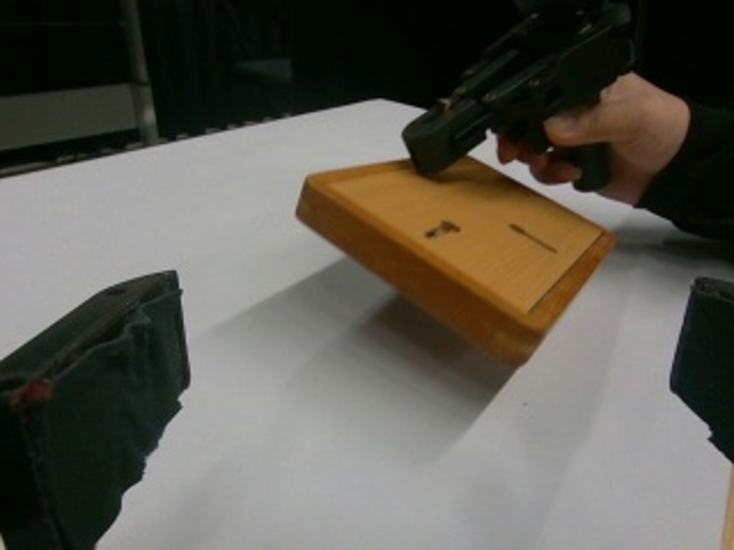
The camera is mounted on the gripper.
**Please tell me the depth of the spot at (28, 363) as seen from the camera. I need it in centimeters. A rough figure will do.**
Roughly 6 cm.

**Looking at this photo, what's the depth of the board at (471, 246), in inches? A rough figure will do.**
Roughly 8 in.

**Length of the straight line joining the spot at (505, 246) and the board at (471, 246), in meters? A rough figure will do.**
Roughly 0.02 m.

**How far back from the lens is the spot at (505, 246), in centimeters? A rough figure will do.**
Roughly 22 cm.

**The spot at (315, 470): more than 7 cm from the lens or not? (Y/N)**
Y.

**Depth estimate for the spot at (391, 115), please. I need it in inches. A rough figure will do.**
Roughly 27 in.

